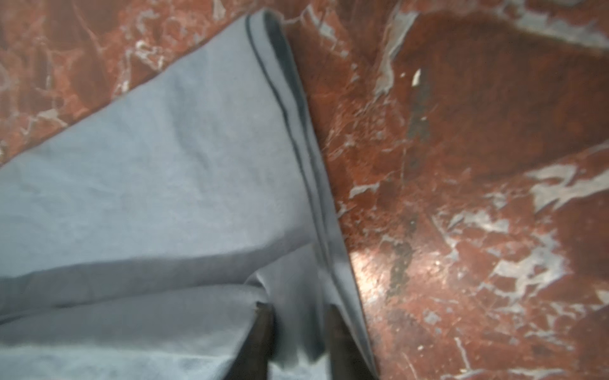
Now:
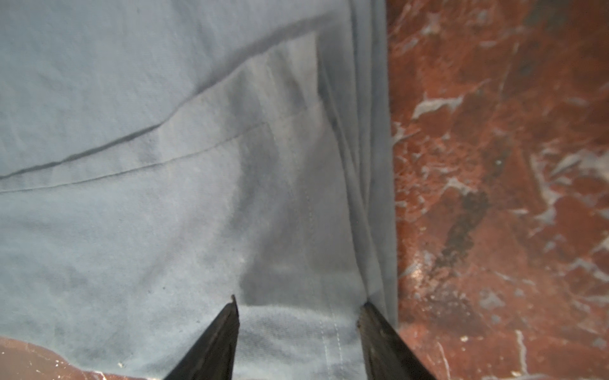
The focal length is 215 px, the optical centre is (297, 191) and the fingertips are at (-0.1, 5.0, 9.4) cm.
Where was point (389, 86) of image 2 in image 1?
[329, 180]
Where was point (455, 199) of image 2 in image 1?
[390, 249]
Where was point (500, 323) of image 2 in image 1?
[441, 333]
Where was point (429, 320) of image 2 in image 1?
[392, 336]
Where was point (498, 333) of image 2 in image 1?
[442, 341]
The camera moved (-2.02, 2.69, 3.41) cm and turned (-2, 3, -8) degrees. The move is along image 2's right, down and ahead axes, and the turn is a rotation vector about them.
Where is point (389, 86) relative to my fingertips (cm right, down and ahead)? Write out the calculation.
Match in image 1: (329, 180)
Lens distortion: small
Without the rotation = (329, 180) rotated by (2, -3, 8) degrees = (319, 176)
Shift in y = 176 - 86 = 90 px
Pixels from centre = 176 - 191 = -15 px
Depth = (focal length * move down - pixels from centre * move ahead) / shift = (215 * 2.69 - (-15) * 3.41) / 90 = (578.35 - (-51.15)) / 90 = 629.5 / 90 = 7.0 cm
Right of the camera: about 3.0 cm
Down from the camera: about -3.2 cm
From the fingertips = (right, down, depth) - fingertips = (3.0, -3.2, 7.0) - (-0.1, 5.0, 9.4) = (3.1, -8.2, -2.4) cm
If I closed now, would that point be between the fingertips? no
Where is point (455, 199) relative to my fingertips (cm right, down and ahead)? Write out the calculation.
Match in image 1: (390, 249)
Lens distortion: small
Without the rotation = (390, 249) rotated by (2, -3, 8) degrees = (368, 251)
Shift in x = 368 - 455 = -87 px
Pixels from centre = 368 - 297 = 71 px
Depth = (focal length * move right - pixels from centre * move ahead) / shift = (215 * (-2.02) - 71 * 3.41) / (-87) = (-434.3 - 242.11) / (-87) = -676.41 / (-87) = 7.8 cm
Right of the camera = (x - centre x) * depth / focal length = (455 - 297) * 7.8 / 215 = 5.7 cm
Down from the camera = (y - centre y) * depth / focal length = (199 - 191) * 7.8 / 215 = 0.3 cm
From the fingertips = (right, down, depth) - fingertips = (5.7, 0.3, 7.8) - (-0.1, 5.0, 9.4) = (5.8, -4.7, -1.6) cm
If I closed now, would that point be between the fingertips? no
